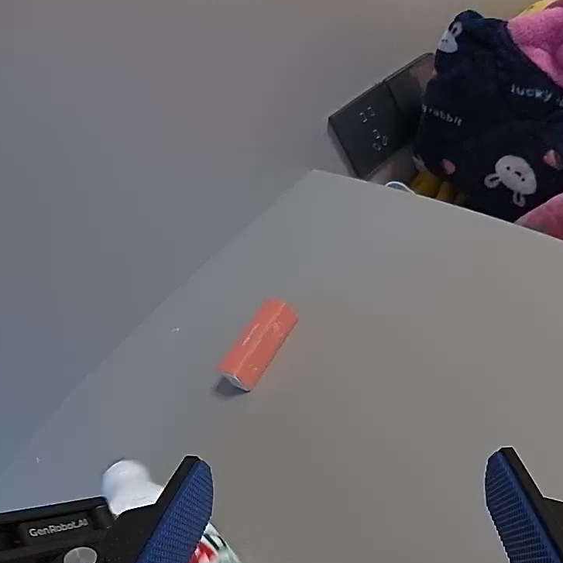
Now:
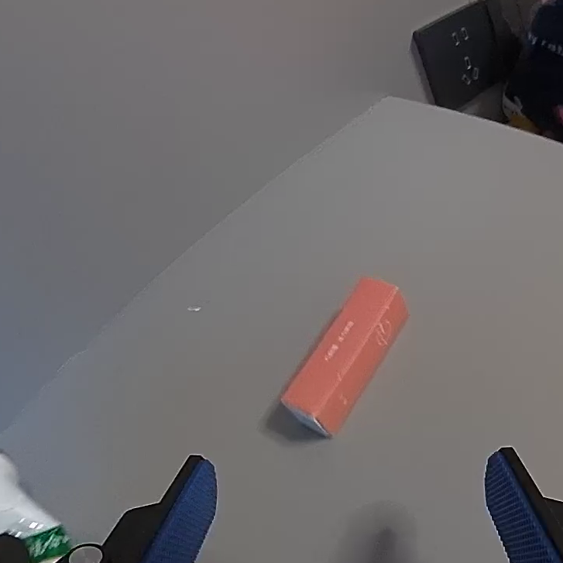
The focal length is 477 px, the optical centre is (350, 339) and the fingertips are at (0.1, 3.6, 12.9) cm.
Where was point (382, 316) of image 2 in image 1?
[275, 319]
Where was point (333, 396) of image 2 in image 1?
[245, 363]
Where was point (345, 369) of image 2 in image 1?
[252, 348]
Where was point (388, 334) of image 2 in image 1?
[282, 330]
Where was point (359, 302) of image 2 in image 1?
[263, 312]
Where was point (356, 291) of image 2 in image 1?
[262, 306]
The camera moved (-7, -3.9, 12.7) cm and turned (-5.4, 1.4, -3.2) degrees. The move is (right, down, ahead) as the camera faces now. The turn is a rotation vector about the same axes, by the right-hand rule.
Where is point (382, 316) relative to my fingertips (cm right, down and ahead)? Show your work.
Same point in image 1: (275, 319)
Lens distortion: small
Corrected for the turn = (275, 319) rotated by (5.4, -1.4, 3.2) degrees = (265, 269)
Shift in x = 265 - 382 = -117 px
Pixels from centre = 265 - 350 = -85 px
Depth = (focal length × move right - pixels from centre × move ahead) / shift = (477 × (-7) - (-85) × 12.7) / (-117) = (-3339 - (-1079.5)) / (-117) = -2259.5 / (-117) = 19.3 cm
Right of the camera = (x - centre x) × depth / focal length = (382 - 350) × 19.3 / 477 = 1.3 cm
Down from the camera = (y - centre y) × depth / focal length = (316 - 339) × 19.3 / 477 = -0.9 cm
From the fingertips = (right, down, depth) - fingertips = (1.3, -0.9, 19.3) - (0.1, 3.6, 12.9) = (1.2, -4.5, 6.4) cm
Would the fingertips close on that exact spot? no
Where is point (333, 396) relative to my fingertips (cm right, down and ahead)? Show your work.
Same point in image 1: (245, 363)
Lens distortion: small
Corrected for the turn = (245, 363) rotated by (5.4, -1.4, 3.2) degrees = (233, 312)
Shift in x = 233 - 333 = -100 px
Pixels from centre = 233 - 350 = -117 px
Depth = (focal length × move right - pixels from centre × move ahead) / shift = (477 × (-7) - (-117) × 12.7) / (-100) = (-3339 - (-1485.9)) / (-100) = -1853.1 / (-100) = 18.5 cm
Right of the camera = (x - centre x) × depth / focal length = (333 - 350) × 18.5 / 477 = -0.7 cm
Down from the camera = (y - centre y) × depth / focal length = (396 - 339) × 18.5 / 477 = 2.2 cm
From the fingertips = (right, down, depth) - fingertips = (-0.7, 2.2, 18.5) - (0.1, 3.6, 12.9) = (-0.8, -1.4, 5.6) cm
Would the fingertips close on that exact spot? no
